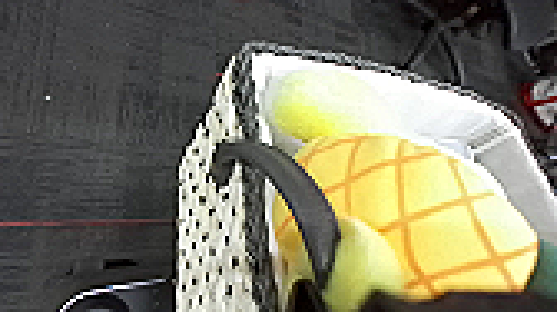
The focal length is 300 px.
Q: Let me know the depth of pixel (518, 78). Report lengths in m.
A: 2.138
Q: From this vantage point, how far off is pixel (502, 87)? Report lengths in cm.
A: 194.3
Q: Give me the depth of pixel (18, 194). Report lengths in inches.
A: 24.5
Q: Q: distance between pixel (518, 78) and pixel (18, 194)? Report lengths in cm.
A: 284.8
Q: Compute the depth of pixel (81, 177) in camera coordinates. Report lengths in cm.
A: 68.5
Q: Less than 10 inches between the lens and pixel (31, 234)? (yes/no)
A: no
